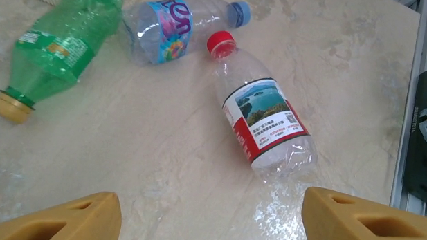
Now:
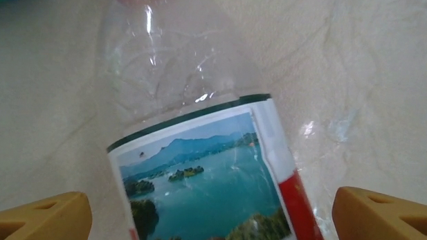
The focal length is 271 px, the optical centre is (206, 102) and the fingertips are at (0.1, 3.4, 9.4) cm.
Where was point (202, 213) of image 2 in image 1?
[264, 102]
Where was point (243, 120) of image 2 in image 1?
[271, 82]
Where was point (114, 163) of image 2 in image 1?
[231, 99]
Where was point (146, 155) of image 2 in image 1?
[245, 91]
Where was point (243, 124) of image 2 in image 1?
[271, 83]
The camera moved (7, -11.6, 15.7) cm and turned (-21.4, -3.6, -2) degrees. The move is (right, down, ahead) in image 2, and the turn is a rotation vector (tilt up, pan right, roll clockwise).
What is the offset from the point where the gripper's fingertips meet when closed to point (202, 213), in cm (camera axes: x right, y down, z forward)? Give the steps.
In image 1: (264, 102)
Lens distortion: small
Without the rotation = (264, 102) rotated by (21.4, 3.6, 2) degrees = (289, -2)
Parallax in y = -2 - 213 = -215 px
Pixels from centre = -2 - 102 = -104 px
Depth = (focal length · move down - pixels from centre · move ahead) / parallax = (271 · (-11.6) - (-104) · 15.7) / (-215) = (-3143.6 - (-1632.8)) / (-215) = -1510.8 / (-215) = 7.0 cm
Right of the camera = (x - centre x) · depth / focal length = (202 - 206) · 7.0 / 271 = -0.1 cm
Down from the camera = (y - centre y) · depth / focal length = (213 - 102) · 7.0 / 271 = 2.9 cm
Offset = (right, down, depth) - fingertips = (-0.1, 2.9, 7.0) - (0.1, 3.4, 9.4) = (-0.2, -0.5, -2.4) cm
Would the fingertips close on that exact spot? maybe
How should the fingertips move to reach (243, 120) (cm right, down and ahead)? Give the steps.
In image 1: (271, 82)
Lens distortion: small
Without the rotation = (271, 82) rotated by (21.4, 3.6, 2) degrees = (300, -26)
Parallax in y = -26 - 120 = -146 px
Pixels from centre = -26 - 102 = -128 px
Depth = (focal length · move down - pixels from centre · move ahead) / parallax = (271 · (-11.6) - (-128) · 15.7) / (-146) = (-3143.6 - (-2009.6)) / (-146) = -1134 / (-146) = 7.8 cm
Right of the camera = (x - centre x) · depth / focal length = (243 - 206) · 7.8 / 271 = 1.1 cm
Down from the camera = (y - centre y) · depth / focal length = (120 - 102) · 7.8 / 271 = 0.5 cm
Offset = (right, down, depth) - fingertips = (1.1, 0.5, 7.8) - (0.1, 3.4, 9.4) = (1.0, -2.9, -1.6) cm
Would the fingertips close on that exact spot? no
